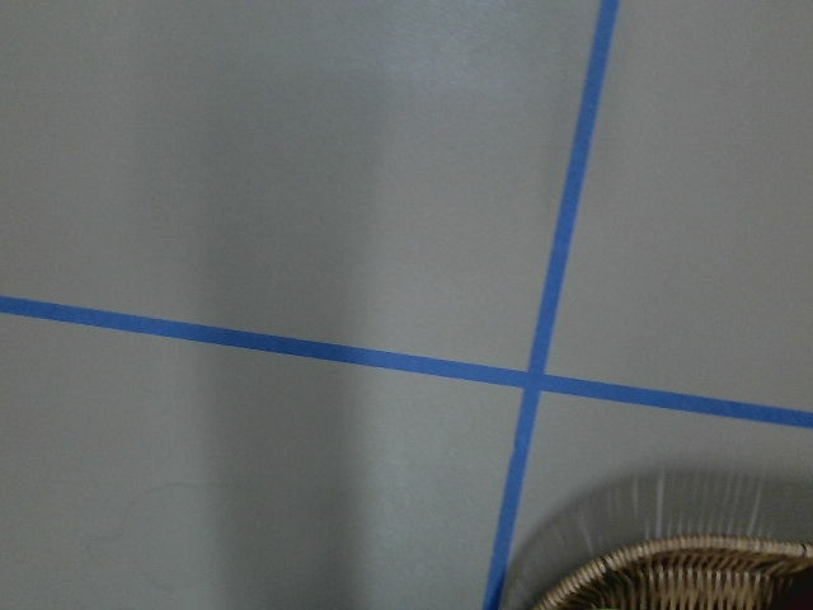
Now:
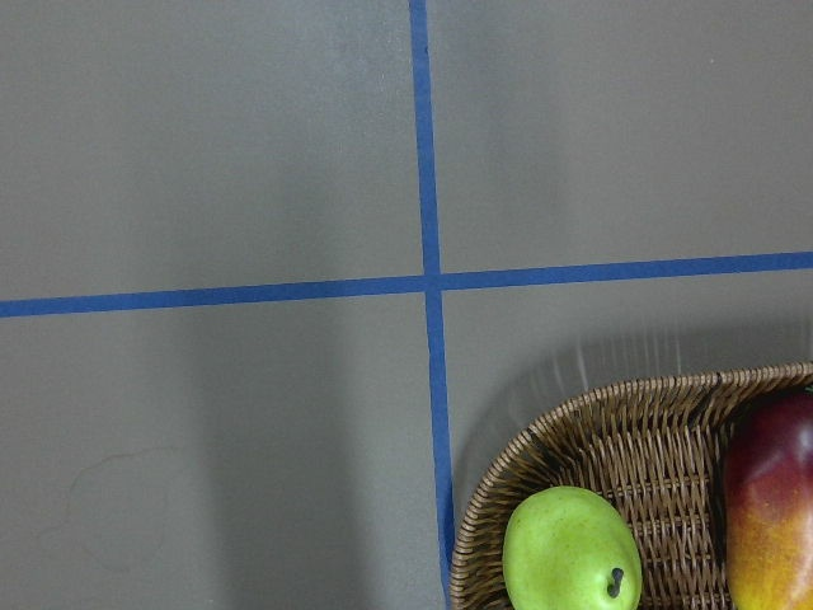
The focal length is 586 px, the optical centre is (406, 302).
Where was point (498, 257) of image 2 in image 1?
[606, 369]
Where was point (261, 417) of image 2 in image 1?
[331, 476]
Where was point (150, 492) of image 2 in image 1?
[206, 525]
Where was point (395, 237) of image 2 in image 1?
[506, 326]
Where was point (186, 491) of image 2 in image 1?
[242, 530]
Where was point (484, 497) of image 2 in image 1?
out of view
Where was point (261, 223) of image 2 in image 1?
[369, 282]
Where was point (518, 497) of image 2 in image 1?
[572, 609]
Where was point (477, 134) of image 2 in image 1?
[616, 237]
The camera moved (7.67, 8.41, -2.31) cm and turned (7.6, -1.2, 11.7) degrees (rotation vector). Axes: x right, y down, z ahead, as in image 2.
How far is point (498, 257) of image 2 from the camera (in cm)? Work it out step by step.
Same point in image 1: (606, 369)
Lens distortion: small
Corrected for the turn = (606, 369) rotated by (-7.6, 1.2, -11.7) degrees = (642, 405)
Disparity in y = 405 - 257 = 148 px
Pixels from centre = 405 - 302 = 103 px
Depth = (focal length × move down - pixels from centre × move ahead) / disparity = (586 × 8.41 - 103 × (-2.31)) / 148 = (4928.26 - (-237.93)) / 148 = 5166.19 / 148 = 34.9 cm
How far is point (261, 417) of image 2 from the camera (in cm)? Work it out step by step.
Same point in image 1: (331, 476)
Lens distortion: small
Corrected for the turn = (331, 476) rotated by (-7.6, 1.2, -11.7) degrees = (387, 575)
Disparity in y = 575 - 417 = 158 px
Pixels from centre = 575 - 302 = 273 px
Depth = (focal length × move down - pixels from centre × move ahead) / disparity = (586 × 8.41 - 273 × (-2.31)) / 158 = (4928.26 - (-630.63)) / 158 = 5558.89 / 158 = 35.2 cm
